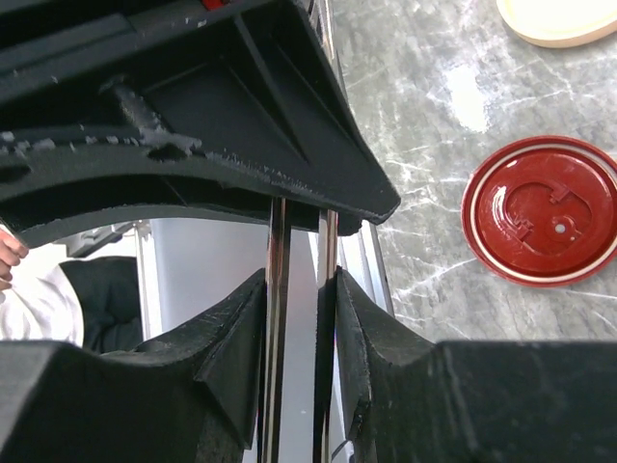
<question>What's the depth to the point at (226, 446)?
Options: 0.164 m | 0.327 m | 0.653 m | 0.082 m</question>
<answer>0.082 m</answer>
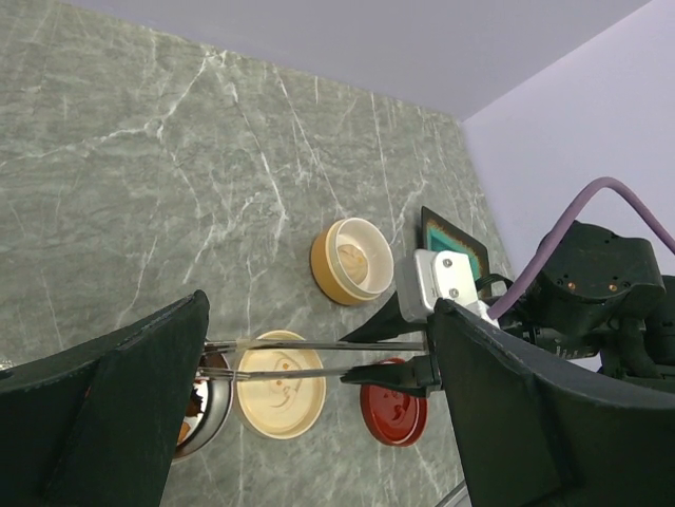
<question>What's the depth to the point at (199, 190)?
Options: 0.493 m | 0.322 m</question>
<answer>0.493 m</answer>
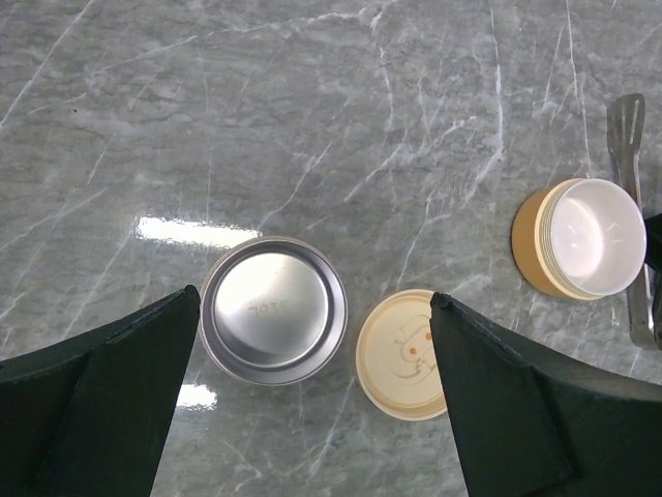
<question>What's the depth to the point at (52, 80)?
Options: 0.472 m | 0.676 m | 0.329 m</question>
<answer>0.329 m</answer>
